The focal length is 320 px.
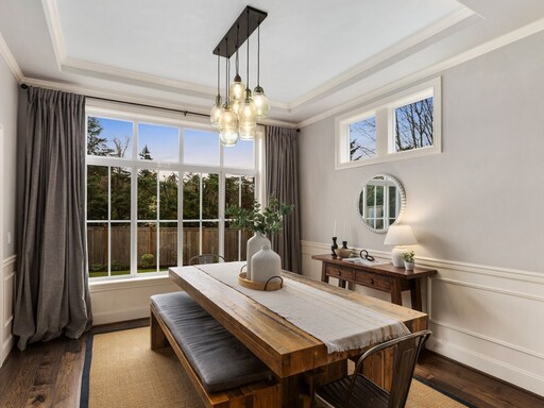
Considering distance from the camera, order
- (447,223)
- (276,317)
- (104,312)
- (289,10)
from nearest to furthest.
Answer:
(276,317), (289,10), (447,223), (104,312)

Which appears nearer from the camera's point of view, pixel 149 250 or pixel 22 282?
pixel 22 282

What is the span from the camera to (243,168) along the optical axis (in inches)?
185

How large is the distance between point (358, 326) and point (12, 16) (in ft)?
9.85

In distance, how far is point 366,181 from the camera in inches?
151

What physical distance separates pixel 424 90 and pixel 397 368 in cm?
279

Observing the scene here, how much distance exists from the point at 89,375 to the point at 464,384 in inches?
116

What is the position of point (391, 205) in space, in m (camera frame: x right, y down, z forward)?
(1.29, 0.02, 3.54)

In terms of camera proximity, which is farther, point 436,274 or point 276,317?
point 436,274

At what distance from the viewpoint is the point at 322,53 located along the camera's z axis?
3.14m

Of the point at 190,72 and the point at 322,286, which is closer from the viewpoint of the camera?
the point at 322,286

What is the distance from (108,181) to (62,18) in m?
1.78

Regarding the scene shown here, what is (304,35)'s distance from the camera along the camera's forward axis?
281 centimetres

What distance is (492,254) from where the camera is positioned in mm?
2697

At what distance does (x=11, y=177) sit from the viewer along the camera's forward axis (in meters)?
2.98

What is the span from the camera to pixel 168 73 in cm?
353

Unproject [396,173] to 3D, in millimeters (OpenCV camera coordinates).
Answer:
(1322, -319, 3492)

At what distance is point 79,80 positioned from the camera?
3333 millimetres

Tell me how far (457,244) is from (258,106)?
2.12 meters

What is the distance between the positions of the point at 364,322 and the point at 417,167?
2105 millimetres

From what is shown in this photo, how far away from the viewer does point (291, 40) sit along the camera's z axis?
9.47 feet

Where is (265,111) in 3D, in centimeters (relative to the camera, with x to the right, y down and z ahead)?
(-6, -71, 251)

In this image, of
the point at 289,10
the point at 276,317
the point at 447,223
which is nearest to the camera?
the point at 276,317
